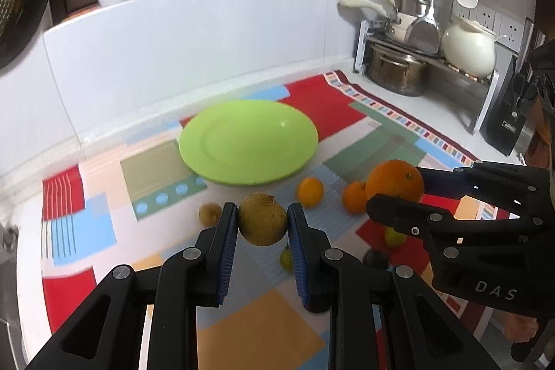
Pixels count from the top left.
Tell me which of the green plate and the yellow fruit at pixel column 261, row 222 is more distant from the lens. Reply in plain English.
The green plate is the more distant one.
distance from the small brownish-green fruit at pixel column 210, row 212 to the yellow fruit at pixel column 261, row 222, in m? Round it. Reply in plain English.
The distance is about 0.16m.
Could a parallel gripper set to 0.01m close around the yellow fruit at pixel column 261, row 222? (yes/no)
no
